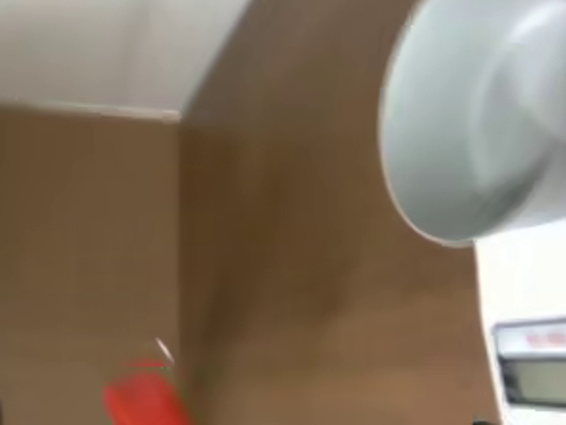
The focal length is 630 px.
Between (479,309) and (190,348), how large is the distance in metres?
0.635

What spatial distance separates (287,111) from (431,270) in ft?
0.964

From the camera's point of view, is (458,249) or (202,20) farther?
(202,20)

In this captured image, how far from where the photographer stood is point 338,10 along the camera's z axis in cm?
58.6

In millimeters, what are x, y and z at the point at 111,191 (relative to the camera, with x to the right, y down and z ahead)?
(-295, -37, 1053)

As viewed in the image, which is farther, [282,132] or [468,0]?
[282,132]

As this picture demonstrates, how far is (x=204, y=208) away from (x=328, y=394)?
1.472 ft

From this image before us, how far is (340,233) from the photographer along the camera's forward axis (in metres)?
0.555

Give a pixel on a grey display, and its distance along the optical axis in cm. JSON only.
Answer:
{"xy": [551, 379], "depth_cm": 31.8}

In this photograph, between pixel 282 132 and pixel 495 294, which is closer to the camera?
pixel 495 294

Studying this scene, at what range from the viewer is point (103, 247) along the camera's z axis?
3.349ft

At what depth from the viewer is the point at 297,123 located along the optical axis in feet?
2.126

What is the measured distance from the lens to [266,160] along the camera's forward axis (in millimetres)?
719

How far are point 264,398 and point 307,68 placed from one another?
13.54 inches

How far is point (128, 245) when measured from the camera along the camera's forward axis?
3.404 feet

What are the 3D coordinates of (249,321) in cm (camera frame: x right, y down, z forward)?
(-4.1, 12.6, 73.5)

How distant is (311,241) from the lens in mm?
600

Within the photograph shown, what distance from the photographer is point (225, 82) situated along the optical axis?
88.1cm
